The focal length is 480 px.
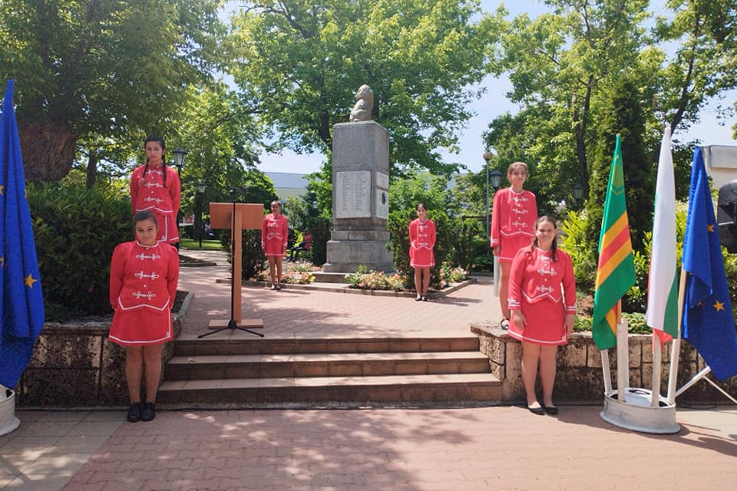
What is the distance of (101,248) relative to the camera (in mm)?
5082

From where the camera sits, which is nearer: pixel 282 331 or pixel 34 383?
pixel 34 383

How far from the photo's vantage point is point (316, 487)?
2994mm

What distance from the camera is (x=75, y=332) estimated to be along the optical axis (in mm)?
4434

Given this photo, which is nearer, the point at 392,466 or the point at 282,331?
the point at 392,466

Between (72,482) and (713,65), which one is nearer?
(72,482)

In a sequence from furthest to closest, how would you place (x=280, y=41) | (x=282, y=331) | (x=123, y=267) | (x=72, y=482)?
1. (x=280, y=41)
2. (x=282, y=331)
3. (x=123, y=267)
4. (x=72, y=482)

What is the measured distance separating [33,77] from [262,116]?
19218 mm

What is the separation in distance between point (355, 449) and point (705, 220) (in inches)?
134

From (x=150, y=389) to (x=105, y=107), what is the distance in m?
5.46

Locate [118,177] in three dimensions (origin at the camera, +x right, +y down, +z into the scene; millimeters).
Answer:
(-11835, -3218, 22922)

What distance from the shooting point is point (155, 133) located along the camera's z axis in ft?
27.6

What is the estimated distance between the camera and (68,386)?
14.5ft

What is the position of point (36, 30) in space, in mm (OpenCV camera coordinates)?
(-4741, -3075, 6910)

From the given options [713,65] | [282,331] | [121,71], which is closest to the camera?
[282,331]

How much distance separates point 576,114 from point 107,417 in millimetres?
22766

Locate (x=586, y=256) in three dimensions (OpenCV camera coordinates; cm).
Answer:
(306, 16, 677)

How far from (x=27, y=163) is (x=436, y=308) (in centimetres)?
703

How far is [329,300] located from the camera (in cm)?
907

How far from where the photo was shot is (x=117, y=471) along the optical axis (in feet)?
10.3

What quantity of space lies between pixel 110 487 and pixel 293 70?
21885 millimetres

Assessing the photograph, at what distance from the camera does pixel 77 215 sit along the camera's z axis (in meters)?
4.97

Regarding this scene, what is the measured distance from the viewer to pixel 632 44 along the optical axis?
20.8m
